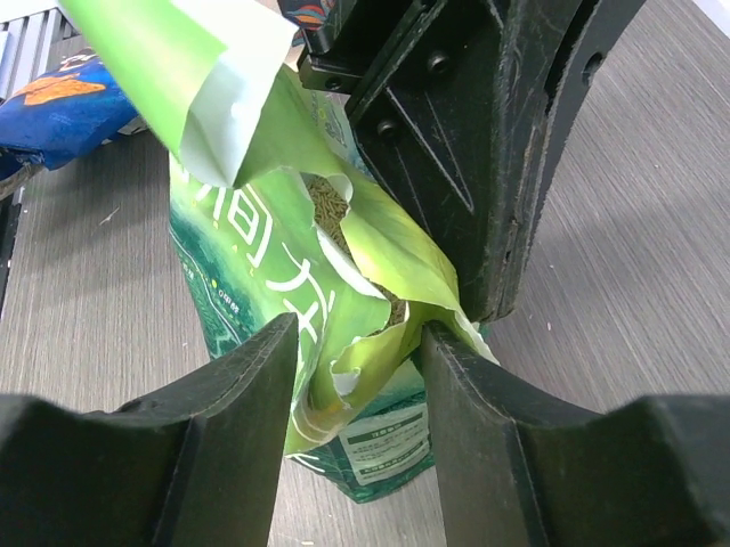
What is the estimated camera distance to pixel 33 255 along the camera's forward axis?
423 millimetres

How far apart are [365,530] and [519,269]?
219mm

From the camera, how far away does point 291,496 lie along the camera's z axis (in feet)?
0.962

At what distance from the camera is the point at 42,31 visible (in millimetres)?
596

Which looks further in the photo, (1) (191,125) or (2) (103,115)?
(2) (103,115)

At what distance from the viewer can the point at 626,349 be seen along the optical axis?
30.0 cm

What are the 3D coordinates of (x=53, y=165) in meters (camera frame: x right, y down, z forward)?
(-0.234, -0.080, 0.329)

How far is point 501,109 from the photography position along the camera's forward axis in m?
0.115

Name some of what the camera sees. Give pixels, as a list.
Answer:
- pouch [234,286]

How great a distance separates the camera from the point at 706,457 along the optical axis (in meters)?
0.032

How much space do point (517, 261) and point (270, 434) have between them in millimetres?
87

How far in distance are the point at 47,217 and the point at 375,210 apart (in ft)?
1.482

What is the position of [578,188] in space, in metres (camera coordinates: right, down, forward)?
(0.172, -0.068, 0.360)

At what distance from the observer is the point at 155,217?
1.373 ft

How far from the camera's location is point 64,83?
36.2 cm

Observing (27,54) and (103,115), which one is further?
(27,54)

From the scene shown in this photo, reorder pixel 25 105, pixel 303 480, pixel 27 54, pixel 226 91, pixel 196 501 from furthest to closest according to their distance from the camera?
pixel 27 54 → pixel 25 105 → pixel 303 480 → pixel 226 91 → pixel 196 501
